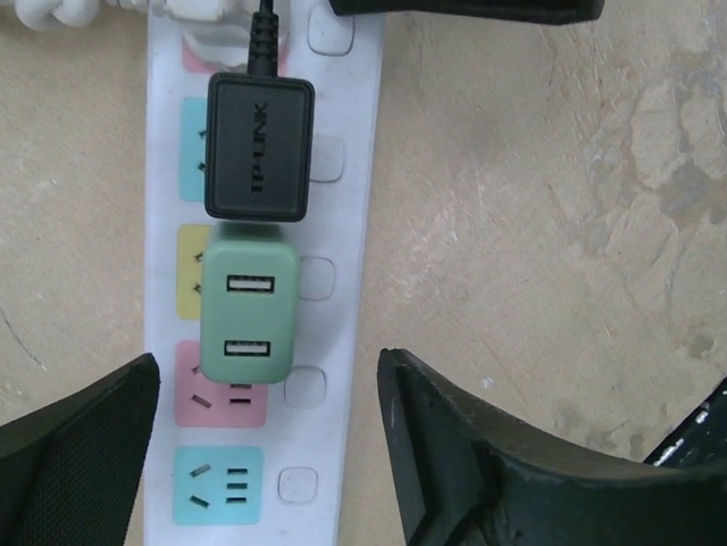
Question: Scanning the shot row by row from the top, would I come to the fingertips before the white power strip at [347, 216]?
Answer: no

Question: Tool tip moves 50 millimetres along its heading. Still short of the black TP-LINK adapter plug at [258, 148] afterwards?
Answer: no

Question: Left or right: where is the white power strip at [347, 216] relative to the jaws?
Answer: right

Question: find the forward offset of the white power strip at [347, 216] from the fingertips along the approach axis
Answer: 5.2 centimetres

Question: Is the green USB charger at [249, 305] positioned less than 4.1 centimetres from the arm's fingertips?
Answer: yes

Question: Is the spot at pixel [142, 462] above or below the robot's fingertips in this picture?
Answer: below

